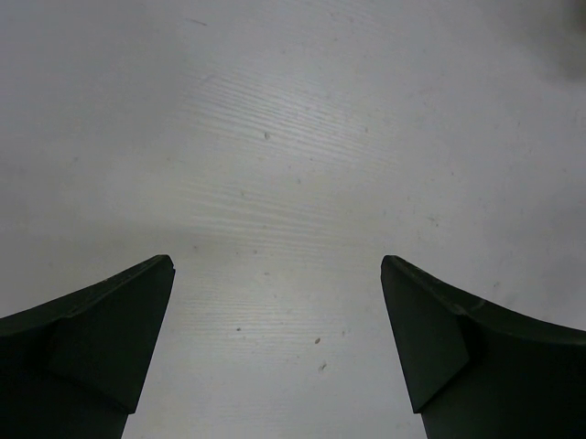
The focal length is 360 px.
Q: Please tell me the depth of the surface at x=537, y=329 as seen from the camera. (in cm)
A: Roughly 6.9 centimetres
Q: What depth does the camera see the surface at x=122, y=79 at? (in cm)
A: Roughly 21.3 centimetres
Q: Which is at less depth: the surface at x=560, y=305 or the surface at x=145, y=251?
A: The surface at x=145, y=251
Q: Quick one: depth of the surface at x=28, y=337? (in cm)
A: Roughly 6.7 centimetres
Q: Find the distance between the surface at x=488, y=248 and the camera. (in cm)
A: Roughly 34.0 centimetres
